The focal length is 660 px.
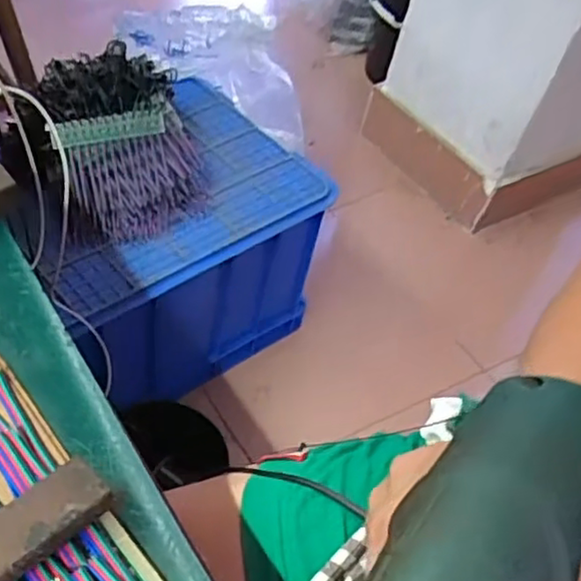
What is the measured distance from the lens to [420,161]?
1.61m

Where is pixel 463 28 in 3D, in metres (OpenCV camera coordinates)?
(0.304, -0.473, 1.488)

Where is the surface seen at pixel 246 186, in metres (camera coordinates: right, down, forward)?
(-0.078, -0.152, 1.088)

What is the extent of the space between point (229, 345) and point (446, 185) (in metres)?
0.65

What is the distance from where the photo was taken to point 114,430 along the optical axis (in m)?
0.26

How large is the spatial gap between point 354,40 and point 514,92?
2.267 feet

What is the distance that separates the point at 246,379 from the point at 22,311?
93.9 centimetres

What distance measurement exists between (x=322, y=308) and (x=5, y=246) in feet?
3.70

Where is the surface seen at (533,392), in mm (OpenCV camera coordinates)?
(58, 27, 176)

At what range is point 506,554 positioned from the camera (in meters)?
0.15

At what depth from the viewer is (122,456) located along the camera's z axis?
0.25 meters

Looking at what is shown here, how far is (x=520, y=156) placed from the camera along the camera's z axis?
1.51 metres

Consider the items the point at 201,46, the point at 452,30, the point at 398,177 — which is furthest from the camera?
the point at 398,177

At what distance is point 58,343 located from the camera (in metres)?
0.28

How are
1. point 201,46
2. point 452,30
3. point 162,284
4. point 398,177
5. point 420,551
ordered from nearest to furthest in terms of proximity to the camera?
point 420,551, point 162,284, point 201,46, point 452,30, point 398,177

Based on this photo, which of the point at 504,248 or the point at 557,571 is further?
the point at 504,248

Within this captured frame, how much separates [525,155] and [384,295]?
1.226 ft

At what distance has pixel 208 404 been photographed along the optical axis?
1.15m

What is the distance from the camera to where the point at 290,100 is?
1.32 metres

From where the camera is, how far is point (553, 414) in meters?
0.17

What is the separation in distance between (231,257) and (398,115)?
2.507 feet

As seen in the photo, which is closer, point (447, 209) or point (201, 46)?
point (201, 46)

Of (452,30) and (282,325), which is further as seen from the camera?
(452,30)
